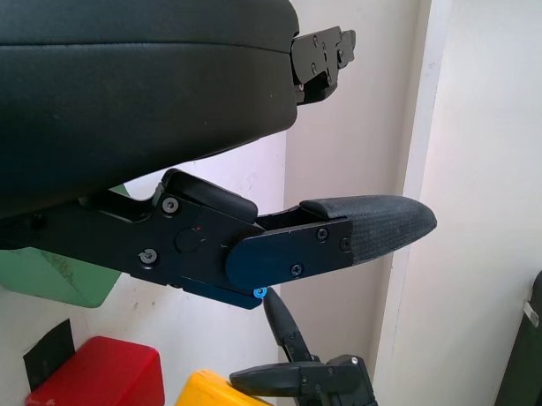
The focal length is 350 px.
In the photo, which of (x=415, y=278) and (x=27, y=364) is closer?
(x=27, y=364)

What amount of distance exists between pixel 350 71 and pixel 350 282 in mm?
464

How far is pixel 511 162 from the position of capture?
0.777 m

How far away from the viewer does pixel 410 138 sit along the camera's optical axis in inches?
25.02

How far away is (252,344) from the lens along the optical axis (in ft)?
1.762

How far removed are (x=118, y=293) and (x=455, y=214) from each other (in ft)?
2.633

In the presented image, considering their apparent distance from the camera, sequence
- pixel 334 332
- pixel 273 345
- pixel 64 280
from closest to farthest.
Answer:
pixel 64 280 → pixel 273 345 → pixel 334 332

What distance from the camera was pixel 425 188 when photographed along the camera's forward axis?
2.660 ft

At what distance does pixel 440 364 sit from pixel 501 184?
51.3cm

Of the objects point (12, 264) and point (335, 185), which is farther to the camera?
point (335, 185)

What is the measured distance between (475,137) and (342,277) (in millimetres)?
431

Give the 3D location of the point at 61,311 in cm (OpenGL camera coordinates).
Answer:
(-11.4, -5.9, -18.6)

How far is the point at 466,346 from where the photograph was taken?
3.031 ft

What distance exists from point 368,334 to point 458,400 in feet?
1.327

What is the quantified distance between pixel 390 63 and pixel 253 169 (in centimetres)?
42.8

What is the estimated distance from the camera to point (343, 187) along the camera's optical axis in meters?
0.795

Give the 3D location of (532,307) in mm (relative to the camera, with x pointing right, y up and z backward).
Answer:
(653, -261, -864)

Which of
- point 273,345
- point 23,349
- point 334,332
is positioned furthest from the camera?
point 334,332

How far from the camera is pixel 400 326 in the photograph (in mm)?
925

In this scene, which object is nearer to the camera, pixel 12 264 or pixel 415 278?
pixel 12 264

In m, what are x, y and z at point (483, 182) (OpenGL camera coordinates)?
(0.488, 0.048, -0.795)

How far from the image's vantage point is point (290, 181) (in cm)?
81.7

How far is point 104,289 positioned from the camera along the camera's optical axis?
0.144 metres
